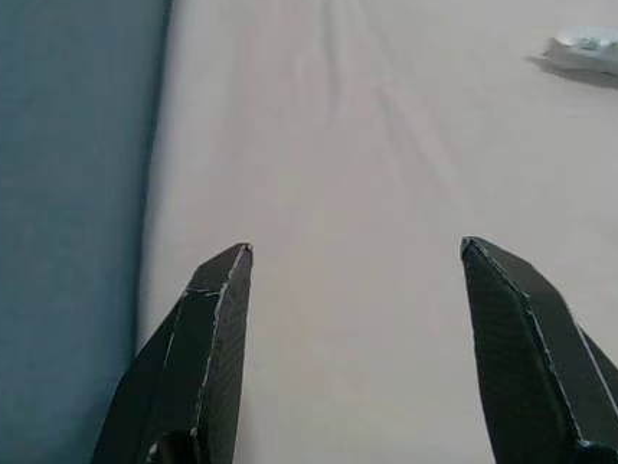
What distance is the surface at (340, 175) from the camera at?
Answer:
0.315 m
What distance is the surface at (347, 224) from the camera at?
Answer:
0.294 m
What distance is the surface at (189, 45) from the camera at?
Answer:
0.398 m
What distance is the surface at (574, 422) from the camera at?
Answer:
0.073 m
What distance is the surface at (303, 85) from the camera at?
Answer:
0.364 m
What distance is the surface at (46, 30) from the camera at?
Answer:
0.214 m
